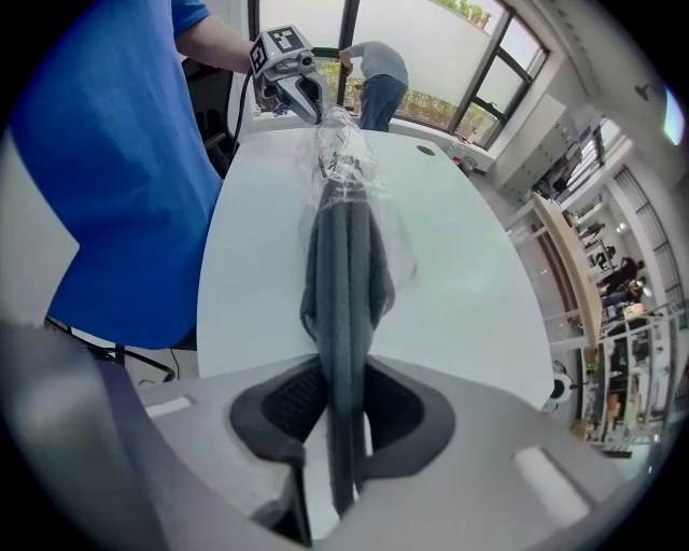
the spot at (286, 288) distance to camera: 0.19 meters.
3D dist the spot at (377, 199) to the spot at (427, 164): 0.25 meters.
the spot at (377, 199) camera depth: 0.27 meters.
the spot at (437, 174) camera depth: 0.34 meters.
